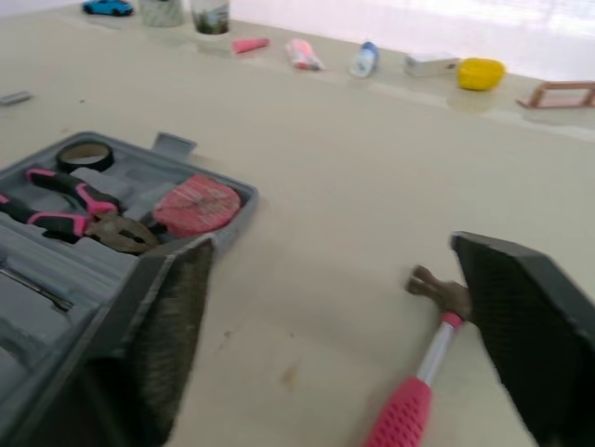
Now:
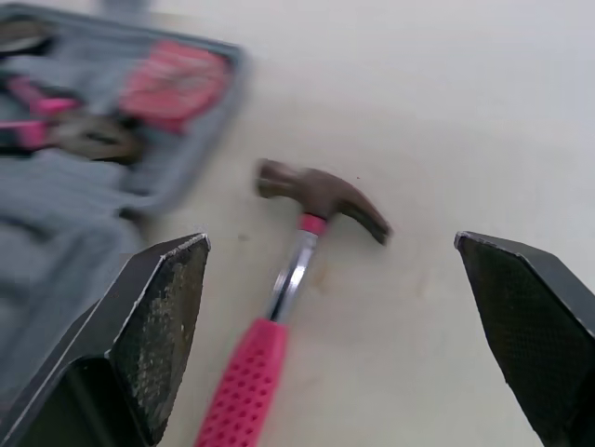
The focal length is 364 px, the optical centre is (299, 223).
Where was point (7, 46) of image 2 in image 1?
[78, 160]
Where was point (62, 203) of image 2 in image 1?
[90, 281]
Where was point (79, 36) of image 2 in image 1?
[133, 162]
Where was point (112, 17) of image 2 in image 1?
[162, 152]
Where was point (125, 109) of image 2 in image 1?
[155, 218]
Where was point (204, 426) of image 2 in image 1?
out of view
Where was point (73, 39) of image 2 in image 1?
[128, 163]
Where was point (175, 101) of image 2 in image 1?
[196, 219]
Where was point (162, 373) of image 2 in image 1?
on the gripper
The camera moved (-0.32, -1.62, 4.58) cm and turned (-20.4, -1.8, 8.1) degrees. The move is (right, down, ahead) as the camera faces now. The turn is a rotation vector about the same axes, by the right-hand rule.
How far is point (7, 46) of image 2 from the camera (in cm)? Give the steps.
Same point in image 1: (78, 160)
Lens distortion: small
Corrected for the turn = (78, 160) rotated by (20.4, 1.8, -8.1) degrees = (51, 51)
Disparity in x = 51 - 7 = 44 px
Pixels from centre = 51 - 299 = -248 px
Depth = (focal length * move right - pixels from centre * move ahead) / disparity = (364 * (-0.32) - (-248) * 4.58) / 44 = (-116.48 - (-1135.84)) / 44 = 1019.36 / 44 = 23.2 cm
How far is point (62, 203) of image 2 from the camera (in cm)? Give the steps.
Same point in image 1: (90, 281)
Lens distortion: small
Corrected for the turn = (90, 281) rotated by (20.4, 1.8, -8.1) degrees = (107, 178)
Disparity in x = 107 - 62 = 45 px
Pixels from centre = 107 - 299 = -192 px
Depth = (focal length * move right - pixels from centre * move ahead) / disparity = (364 * (-0.32) - (-192) * 4.58) / 45 = (-116.48 - (-879.36)) / 45 = 762.88 / 45 = 17.0 cm
